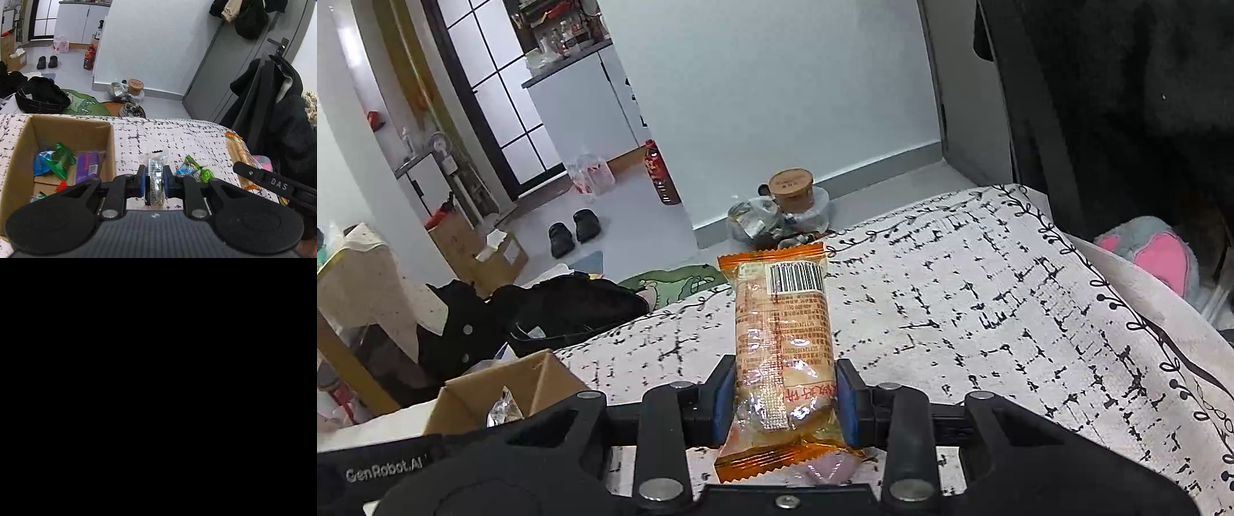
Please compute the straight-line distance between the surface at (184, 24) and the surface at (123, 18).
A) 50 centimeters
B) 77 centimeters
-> A
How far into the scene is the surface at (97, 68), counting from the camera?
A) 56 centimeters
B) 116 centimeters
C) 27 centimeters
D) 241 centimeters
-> B
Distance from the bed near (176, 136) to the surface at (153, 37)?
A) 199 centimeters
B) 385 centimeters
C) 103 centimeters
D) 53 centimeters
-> C
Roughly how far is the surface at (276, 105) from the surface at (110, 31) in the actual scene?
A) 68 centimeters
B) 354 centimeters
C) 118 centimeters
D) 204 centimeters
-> C
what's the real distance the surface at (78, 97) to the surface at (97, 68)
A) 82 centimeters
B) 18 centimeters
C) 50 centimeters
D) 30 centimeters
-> D
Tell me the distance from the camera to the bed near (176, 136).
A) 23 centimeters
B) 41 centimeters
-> B
